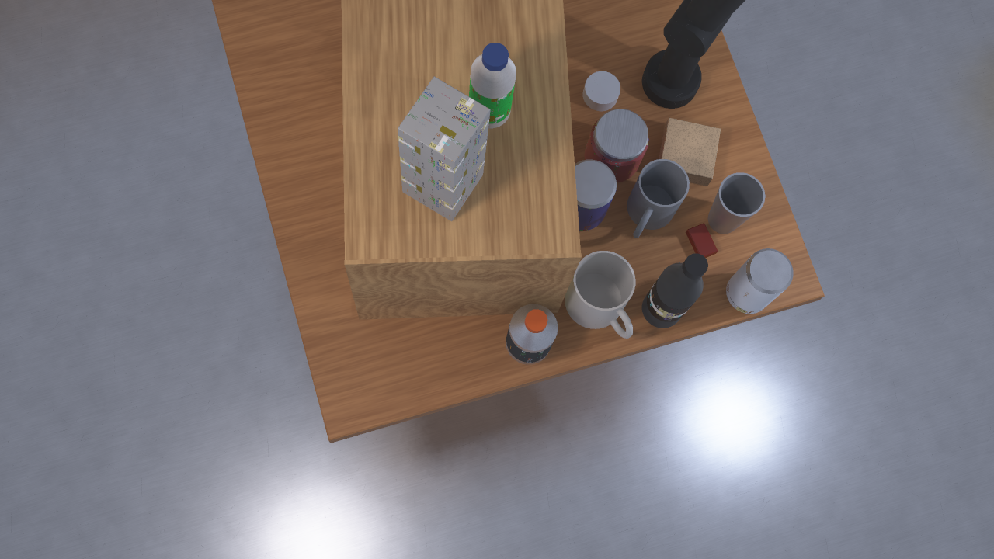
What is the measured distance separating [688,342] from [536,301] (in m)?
0.798

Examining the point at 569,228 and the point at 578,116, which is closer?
the point at 569,228

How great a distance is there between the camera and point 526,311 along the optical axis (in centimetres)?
155.8

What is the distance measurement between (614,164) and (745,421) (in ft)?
2.750

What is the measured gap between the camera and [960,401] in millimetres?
2320

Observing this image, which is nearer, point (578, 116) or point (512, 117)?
point (512, 117)

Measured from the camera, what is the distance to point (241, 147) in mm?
2385

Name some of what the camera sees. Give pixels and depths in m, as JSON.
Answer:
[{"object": "jar", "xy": [618, 142], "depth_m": 1.649}, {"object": "box", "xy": [443, 147], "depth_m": 1.216}]

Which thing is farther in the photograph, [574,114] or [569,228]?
[574,114]

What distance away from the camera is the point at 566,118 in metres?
1.451

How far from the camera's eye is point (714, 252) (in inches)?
66.82

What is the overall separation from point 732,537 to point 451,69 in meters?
1.201

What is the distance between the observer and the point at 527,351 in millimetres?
1568

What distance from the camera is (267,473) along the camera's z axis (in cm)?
220.9

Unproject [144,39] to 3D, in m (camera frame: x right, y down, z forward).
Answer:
(-0.753, -0.513, 2.439)

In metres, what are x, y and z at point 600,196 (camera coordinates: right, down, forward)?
(0.146, -0.118, 1.610)

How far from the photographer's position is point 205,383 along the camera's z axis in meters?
2.249

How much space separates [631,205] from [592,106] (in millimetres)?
178
